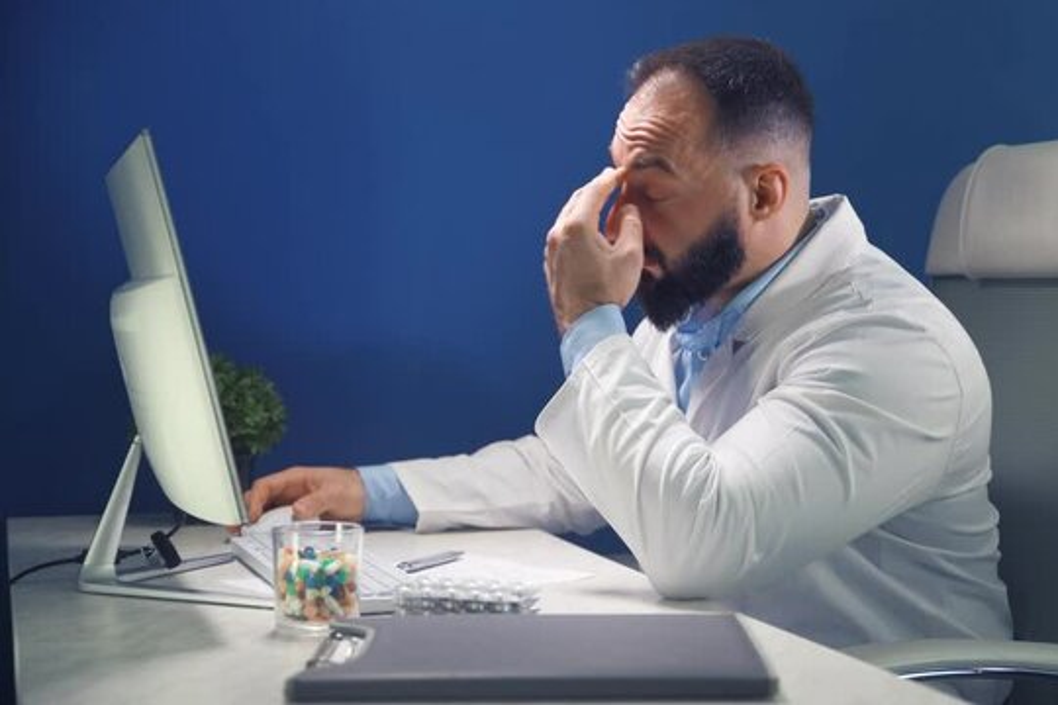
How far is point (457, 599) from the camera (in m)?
1.318
